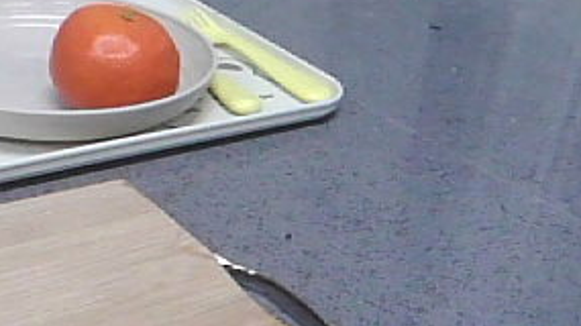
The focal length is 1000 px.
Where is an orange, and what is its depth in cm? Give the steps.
Position in the image: (117, 58)
Edges: (50, 60), (176, 48)
Apparent size = sqrt((176 - 50)^2 + (60 - 48)^2) = 127 px
Physical size: about 6.8 cm
Distance from the camera = focal length * physical size / apparent size = 1000 * 6.8 / 127 = 53.5 cm
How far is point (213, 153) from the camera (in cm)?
55.7
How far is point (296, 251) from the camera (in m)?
0.477
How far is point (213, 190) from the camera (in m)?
0.520
